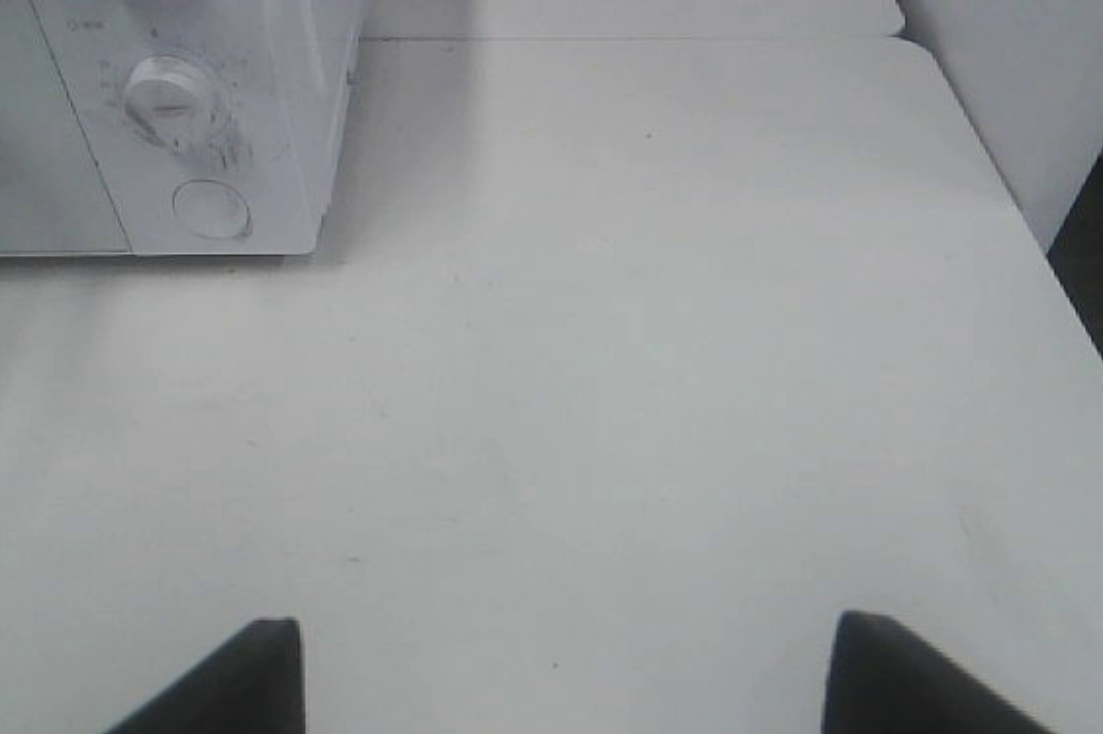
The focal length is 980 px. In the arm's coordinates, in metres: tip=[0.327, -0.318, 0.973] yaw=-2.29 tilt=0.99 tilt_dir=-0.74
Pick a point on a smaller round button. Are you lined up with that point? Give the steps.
Smaller round button: at (210, 206)
Where the gripper would land, going straight down: below the image
Offset right in the image ≈ -0.158 m
Offset up in the image ≈ 0.329 m
Image right, in the arm's axes = (cos(yaw), sin(yaw)) = (cos(-2.29), sin(-2.29)) = (-0.659, -0.752)
Image up, in the arm's axes = (-sin(yaw), cos(yaw)) = (0.752, -0.659)
Move = offset right * image right + offset up * image up = -0.158 * (-0.659, -0.752) + 0.329 * (0.752, -0.659) = (0.352, -0.098) m
Goal = tip + move = (0.327, -0.318) + (0.352, -0.098) = (0.679, -0.416) m
Length of the move = sqrt(0.352^2 + (-0.098)^2) = 0.365 m
Lined up (within 0.02 m)? 0.365 >= 0.02, so no
